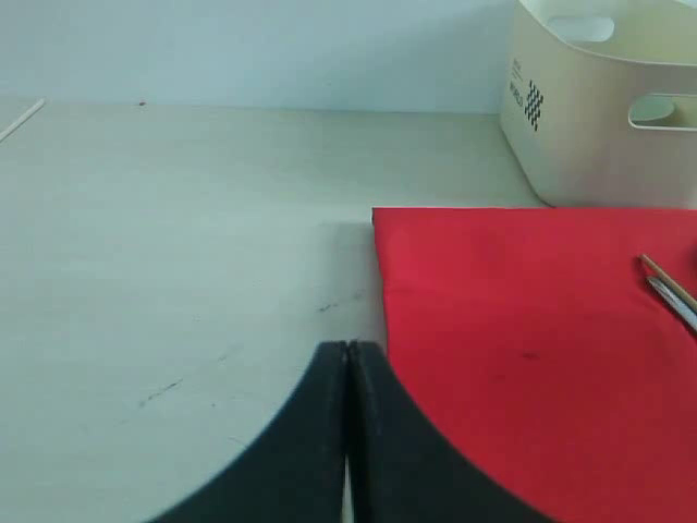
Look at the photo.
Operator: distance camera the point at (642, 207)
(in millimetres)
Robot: Close to 482 mm.
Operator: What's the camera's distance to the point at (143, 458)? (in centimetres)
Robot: It's 28.8 cm away.
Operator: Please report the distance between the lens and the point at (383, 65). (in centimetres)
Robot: Estimated at 64.1 cm.
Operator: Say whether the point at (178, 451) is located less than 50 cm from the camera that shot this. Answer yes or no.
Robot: Yes
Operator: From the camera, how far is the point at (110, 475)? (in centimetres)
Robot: I'd say 28.0 cm.
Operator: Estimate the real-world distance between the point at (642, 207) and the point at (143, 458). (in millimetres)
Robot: Best guess: 443 mm.
